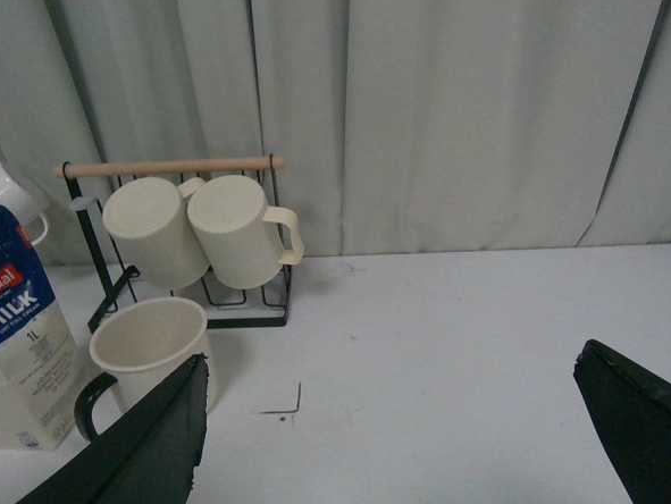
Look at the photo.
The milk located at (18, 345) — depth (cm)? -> 34.6 cm
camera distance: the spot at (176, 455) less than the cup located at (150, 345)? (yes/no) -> yes
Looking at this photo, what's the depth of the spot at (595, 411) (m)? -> 0.093 m
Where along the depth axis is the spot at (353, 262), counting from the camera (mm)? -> 632 mm
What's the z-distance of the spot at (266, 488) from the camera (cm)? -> 34.9 cm
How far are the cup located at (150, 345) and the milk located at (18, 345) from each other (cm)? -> 11.0 cm
